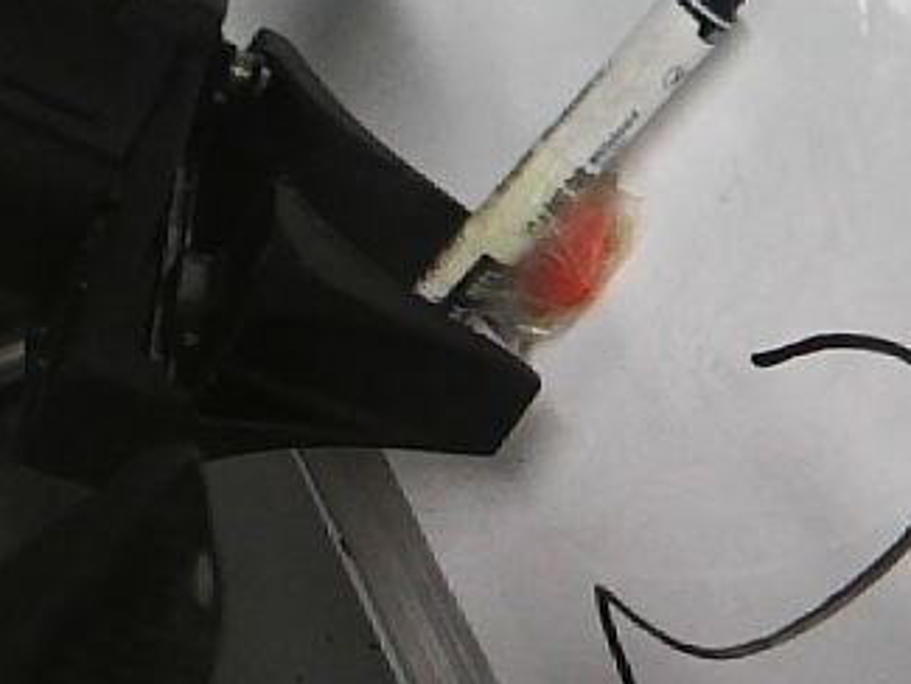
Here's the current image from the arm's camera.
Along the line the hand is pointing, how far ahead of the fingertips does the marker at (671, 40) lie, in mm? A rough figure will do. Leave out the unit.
181
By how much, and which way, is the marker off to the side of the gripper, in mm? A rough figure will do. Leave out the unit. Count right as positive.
+9
